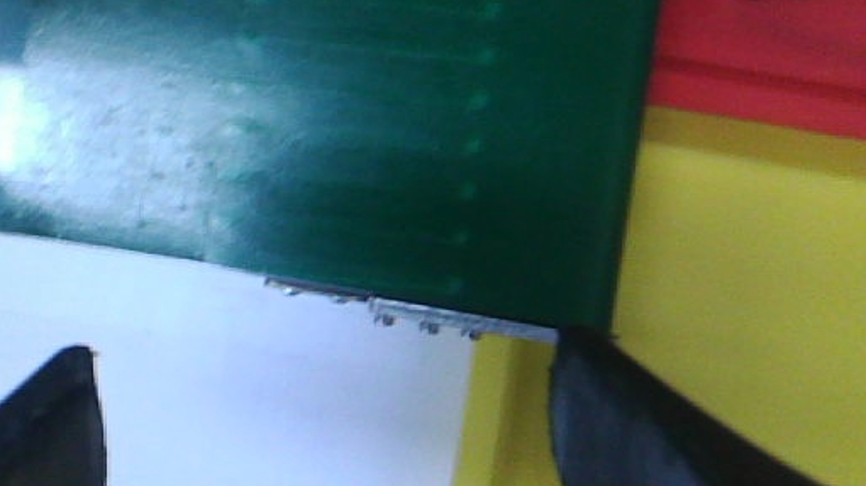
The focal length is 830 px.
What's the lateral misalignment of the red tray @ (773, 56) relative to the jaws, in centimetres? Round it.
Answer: 17 cm right.
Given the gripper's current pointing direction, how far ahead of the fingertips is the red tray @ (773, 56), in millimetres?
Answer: Roughly 225 mm.
